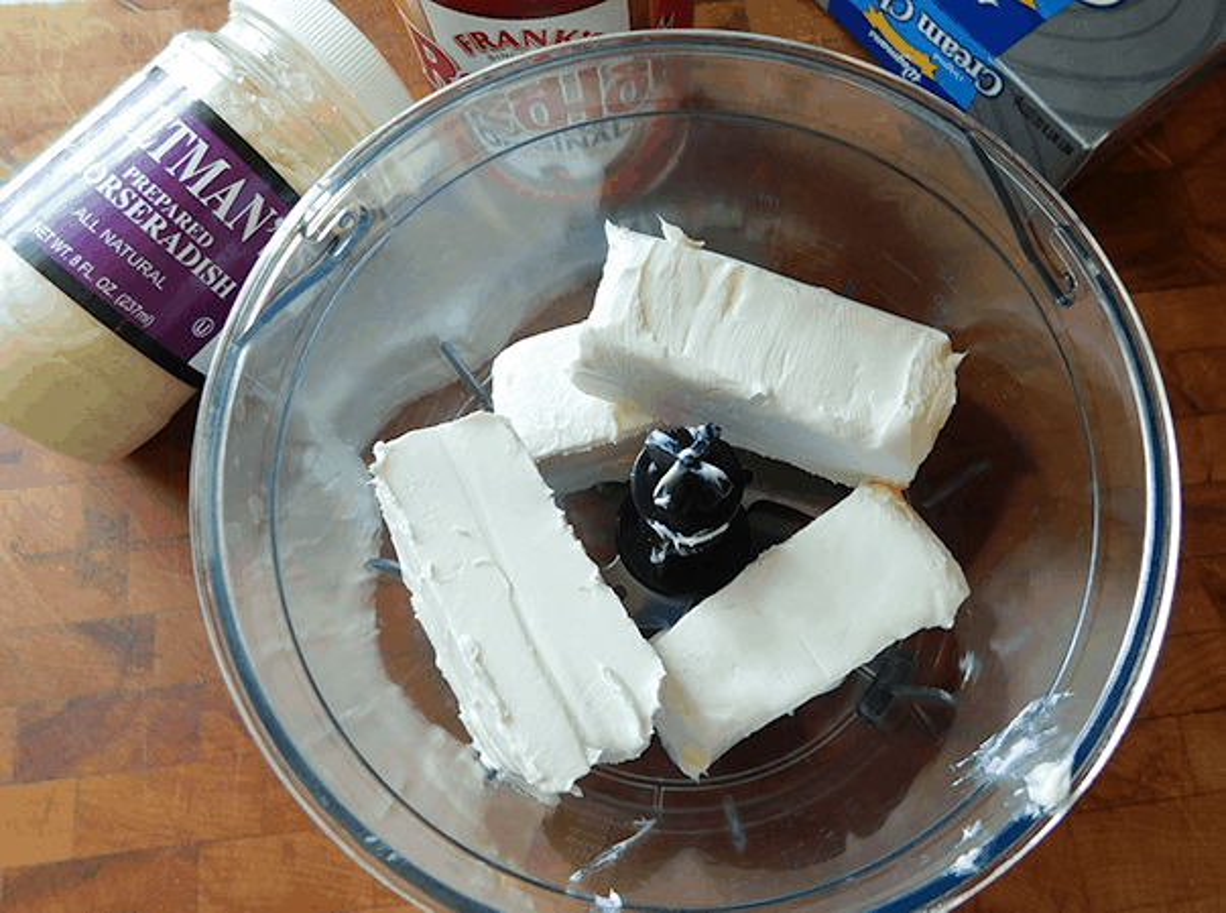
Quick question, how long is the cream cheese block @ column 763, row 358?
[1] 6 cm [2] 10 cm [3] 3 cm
2
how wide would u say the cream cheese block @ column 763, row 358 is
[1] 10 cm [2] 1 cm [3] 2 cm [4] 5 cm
4
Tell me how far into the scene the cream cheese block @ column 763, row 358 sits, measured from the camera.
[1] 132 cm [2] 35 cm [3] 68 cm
2
